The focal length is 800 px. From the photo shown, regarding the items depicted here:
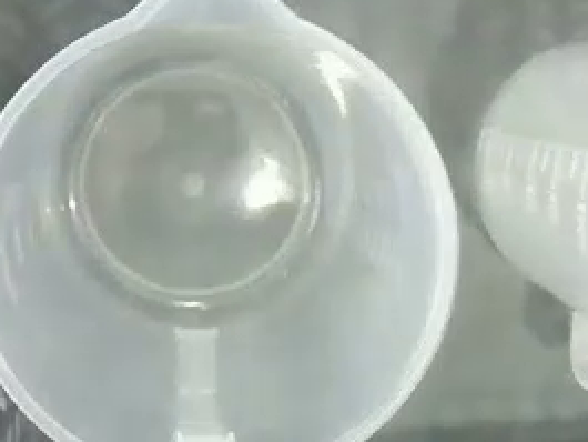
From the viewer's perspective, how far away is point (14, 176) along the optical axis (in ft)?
0.538

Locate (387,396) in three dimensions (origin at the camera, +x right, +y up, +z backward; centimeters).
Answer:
(1.9, -3.5, -16.0)

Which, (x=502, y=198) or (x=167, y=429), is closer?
(x=167, y=429)

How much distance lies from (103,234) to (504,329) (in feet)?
0.478

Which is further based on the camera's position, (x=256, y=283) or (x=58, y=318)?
(x=256, y=283)

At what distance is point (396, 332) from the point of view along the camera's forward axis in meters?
0.175

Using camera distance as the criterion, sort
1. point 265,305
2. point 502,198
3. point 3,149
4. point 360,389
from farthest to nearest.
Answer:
point 265,305, point 502,198, point 360,389, point 3,149

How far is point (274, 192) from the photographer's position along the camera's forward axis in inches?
10.41

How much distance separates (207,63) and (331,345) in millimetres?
102

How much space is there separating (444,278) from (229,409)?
0.066 metres

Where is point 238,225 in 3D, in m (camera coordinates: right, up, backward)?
(-0.018, -0.001, -0.264)

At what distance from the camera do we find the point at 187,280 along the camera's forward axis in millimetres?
264

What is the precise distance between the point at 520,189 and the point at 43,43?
0.152 m

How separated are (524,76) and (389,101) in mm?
121

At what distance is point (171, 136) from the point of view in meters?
0.256

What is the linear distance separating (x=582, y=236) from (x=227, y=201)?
0.119m

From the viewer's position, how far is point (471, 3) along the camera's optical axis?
264mm

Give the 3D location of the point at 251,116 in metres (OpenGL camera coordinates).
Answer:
(-0.013, 0.034, -0.259)

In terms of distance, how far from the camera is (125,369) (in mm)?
202

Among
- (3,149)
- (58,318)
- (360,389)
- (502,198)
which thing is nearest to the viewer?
(3,149)

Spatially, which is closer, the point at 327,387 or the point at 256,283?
the point at 327,387

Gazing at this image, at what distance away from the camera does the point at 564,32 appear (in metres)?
0.271

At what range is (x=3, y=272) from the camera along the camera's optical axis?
0.541ft
